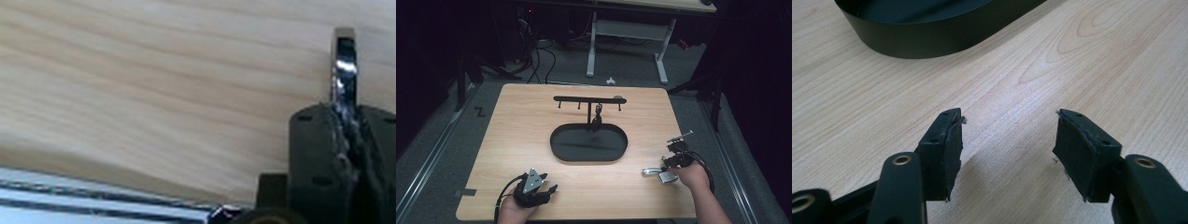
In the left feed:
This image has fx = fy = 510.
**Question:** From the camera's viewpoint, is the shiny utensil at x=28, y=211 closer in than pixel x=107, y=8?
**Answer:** yes

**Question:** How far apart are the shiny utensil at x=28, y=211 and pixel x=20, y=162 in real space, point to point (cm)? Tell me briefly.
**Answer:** Best guess: 3.0cm.

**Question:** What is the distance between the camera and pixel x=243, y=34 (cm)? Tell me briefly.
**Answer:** Approximately 11.8cm.

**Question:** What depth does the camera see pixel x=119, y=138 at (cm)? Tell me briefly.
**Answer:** 12.3cm from the camera.

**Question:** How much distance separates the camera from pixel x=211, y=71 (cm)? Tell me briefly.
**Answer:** 11.9cm from the camera.

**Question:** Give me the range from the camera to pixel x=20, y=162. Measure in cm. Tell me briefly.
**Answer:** Around 12.8cm.

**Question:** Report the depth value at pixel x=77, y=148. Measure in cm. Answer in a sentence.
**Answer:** I'd estimate 12.5cm.

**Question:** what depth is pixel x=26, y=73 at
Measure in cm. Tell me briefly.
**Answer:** Approximately 12.8cm.

